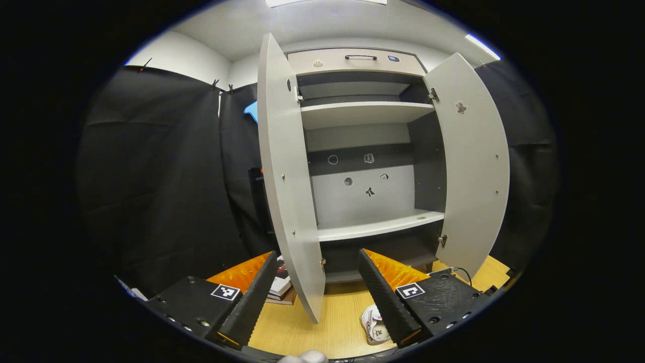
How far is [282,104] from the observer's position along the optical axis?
0.243m

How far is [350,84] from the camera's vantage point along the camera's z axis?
49.2 cm

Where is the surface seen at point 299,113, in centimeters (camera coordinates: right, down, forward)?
(-5.8, -21.8, 39.2)

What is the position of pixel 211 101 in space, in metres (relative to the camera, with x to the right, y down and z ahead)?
(-0.693, -0.599, 0.706)

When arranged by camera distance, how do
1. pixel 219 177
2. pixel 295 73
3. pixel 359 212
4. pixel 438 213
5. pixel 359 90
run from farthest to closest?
pixel 219 177, pixel 359 212, pixel 359 90, pixel 438 213, pixel 295 73

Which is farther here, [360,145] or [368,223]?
[360,145]

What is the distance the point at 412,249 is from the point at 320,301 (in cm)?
43.9

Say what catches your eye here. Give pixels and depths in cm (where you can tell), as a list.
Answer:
- shoe (374, 325)
- cabinet (373, 229): 46.4 cm

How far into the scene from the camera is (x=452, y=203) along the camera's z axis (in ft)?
1.269

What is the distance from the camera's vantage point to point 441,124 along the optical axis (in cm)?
38.9

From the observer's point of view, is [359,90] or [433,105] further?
[359,90]

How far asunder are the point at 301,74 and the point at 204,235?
936mm

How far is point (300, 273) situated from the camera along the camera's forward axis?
0.226 m

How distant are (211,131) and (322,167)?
28.32 inches

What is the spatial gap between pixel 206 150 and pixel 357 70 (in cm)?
86.2

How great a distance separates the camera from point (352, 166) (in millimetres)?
680

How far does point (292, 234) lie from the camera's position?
8.98 inches

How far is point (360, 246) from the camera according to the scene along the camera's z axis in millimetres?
660
